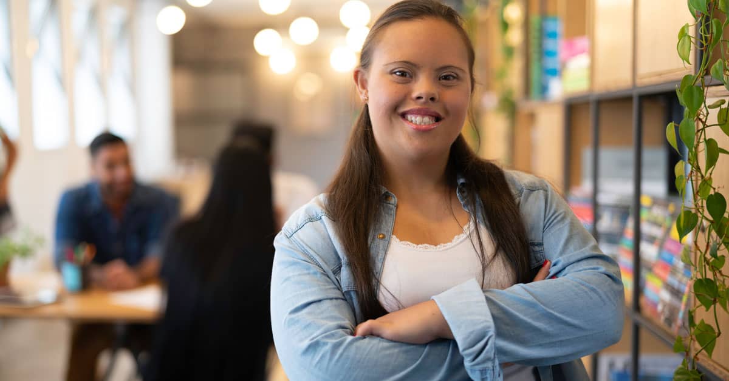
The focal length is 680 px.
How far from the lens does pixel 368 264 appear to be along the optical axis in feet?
3.99

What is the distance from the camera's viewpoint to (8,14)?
16.6ft

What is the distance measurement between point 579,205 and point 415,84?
1.49 meters

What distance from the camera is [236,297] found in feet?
7.54

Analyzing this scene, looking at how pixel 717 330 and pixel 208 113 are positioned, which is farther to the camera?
pixel 208 113

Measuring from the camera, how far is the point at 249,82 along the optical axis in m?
10.4

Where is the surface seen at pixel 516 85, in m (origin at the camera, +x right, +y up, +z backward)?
(0.86, 0.59, -3.80)

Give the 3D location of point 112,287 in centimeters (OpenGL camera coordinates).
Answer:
(-114, -44, -304)

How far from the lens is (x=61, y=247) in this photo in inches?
136

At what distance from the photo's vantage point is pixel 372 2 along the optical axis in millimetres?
9508

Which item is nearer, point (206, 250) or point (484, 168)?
point (484, 168)

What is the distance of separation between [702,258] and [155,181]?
5078mm

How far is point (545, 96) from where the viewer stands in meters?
3.23

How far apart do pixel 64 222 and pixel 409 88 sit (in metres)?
2.84

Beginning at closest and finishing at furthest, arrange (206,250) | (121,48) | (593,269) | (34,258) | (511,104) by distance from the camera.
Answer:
(593,269)
(206,250)
(511,104)
(34,258)
(121,48)

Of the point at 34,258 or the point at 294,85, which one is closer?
the point at 34,258

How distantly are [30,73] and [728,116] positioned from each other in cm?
528

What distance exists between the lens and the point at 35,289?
2.99 m

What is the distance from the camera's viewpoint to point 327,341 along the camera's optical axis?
1.11 meters

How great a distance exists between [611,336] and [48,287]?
2.66m

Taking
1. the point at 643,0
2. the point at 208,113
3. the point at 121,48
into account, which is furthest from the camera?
the point at 208,113

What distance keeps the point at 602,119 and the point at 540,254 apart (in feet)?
4.69

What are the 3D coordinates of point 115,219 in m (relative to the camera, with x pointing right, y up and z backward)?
(-1.30, -0.15, -3.53)
